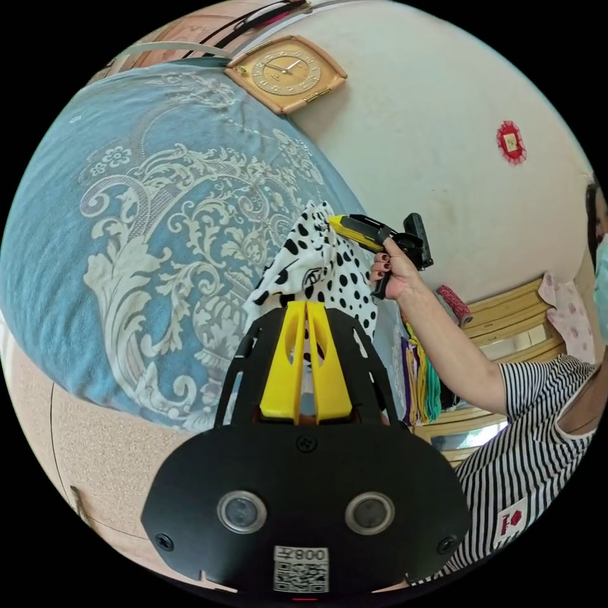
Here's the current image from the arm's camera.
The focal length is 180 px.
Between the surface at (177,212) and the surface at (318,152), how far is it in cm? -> 99.4
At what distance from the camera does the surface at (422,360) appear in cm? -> 91.0
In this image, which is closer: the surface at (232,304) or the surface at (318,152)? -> surface at (232,304)
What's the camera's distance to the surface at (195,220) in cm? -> 20.9
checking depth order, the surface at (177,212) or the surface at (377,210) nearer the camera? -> surface at (177,212)
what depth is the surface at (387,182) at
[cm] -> 95.7
